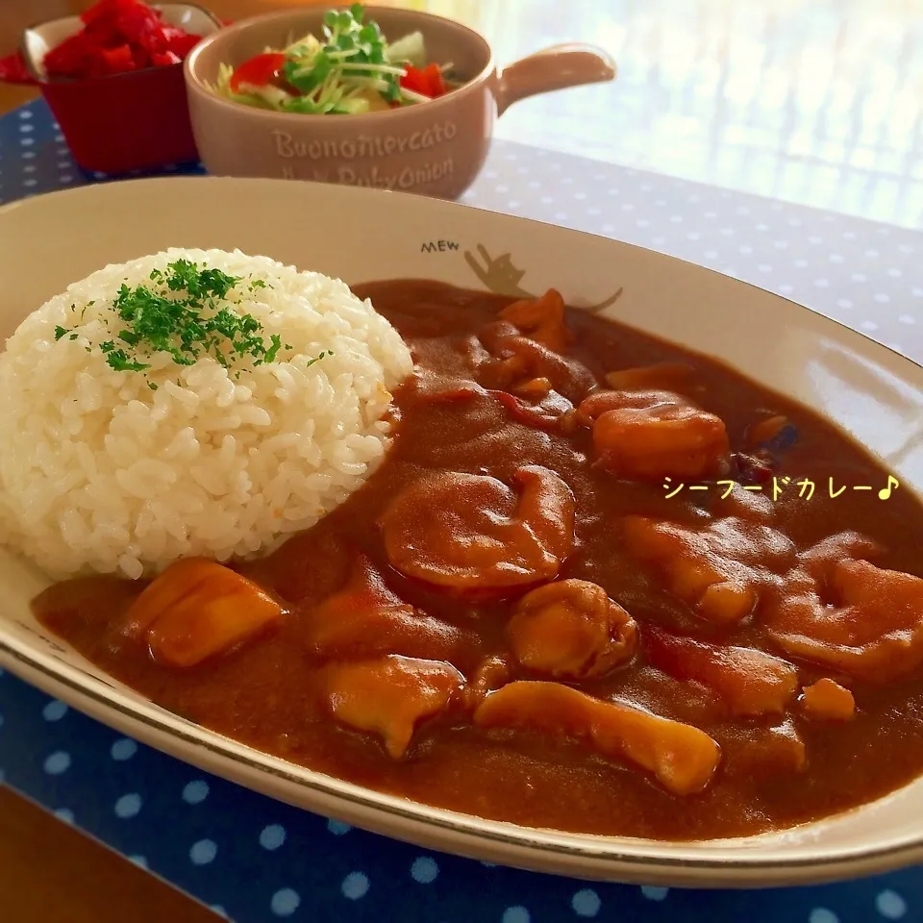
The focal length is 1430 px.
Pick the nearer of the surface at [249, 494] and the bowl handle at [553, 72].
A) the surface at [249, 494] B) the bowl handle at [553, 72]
A

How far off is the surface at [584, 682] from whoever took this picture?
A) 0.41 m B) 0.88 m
A

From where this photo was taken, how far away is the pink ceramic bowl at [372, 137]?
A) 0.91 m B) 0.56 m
B

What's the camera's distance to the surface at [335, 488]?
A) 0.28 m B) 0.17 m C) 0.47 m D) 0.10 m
C

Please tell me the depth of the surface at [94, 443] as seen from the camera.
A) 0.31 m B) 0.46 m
B

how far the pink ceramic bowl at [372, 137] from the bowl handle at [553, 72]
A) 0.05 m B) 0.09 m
B

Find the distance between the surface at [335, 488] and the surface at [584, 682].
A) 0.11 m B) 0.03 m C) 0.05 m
A

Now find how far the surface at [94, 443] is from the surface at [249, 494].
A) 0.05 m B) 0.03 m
A

